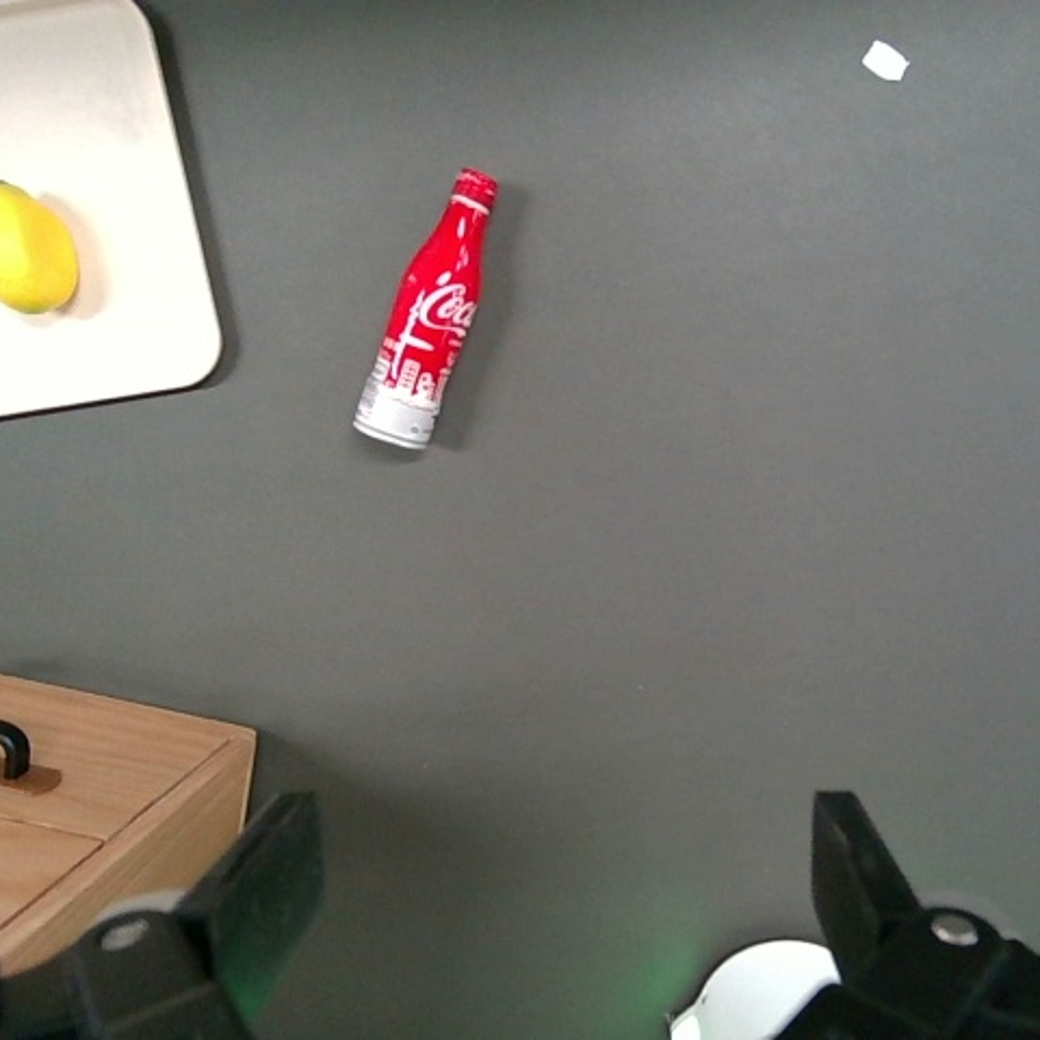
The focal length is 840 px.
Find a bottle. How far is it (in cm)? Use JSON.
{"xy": [438, 293], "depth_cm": 55.8}
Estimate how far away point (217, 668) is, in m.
0.649
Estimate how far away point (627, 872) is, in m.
0.670
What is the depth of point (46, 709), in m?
0.611
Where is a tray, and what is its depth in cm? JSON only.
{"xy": [40, 96], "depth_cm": 58.6}
